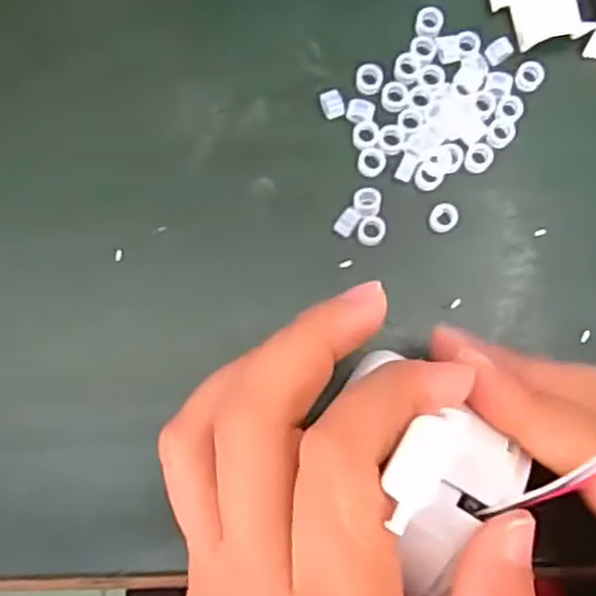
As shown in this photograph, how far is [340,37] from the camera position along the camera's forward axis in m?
0.269

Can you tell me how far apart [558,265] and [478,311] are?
1.25 inches

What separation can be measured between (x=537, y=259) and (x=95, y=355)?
0.148m

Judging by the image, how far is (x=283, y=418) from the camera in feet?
0.592

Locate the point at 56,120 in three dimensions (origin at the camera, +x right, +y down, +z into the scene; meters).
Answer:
(-0.079, -0.058, 0.265)

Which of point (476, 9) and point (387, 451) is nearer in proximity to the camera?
point (387, 451)

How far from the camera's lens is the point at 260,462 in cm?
17.8

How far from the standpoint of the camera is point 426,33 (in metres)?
0.266

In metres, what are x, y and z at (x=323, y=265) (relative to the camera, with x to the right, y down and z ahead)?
(0.009, -0.010, 0.258)

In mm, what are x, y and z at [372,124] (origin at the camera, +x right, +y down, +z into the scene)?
(25, -57, 261)

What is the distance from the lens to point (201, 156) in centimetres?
26.4

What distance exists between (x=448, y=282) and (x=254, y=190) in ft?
0.231

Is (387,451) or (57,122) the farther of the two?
(57,122)

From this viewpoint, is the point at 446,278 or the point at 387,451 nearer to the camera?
the point at 387,451

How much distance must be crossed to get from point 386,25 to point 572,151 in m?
0.076

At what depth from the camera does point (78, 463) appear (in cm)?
25.3

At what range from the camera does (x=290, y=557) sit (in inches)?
6.98

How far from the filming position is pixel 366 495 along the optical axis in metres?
0.169

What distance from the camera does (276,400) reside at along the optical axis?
0.181 metres

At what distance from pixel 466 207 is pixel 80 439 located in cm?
14.6

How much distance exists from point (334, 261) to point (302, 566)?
0.111 meters
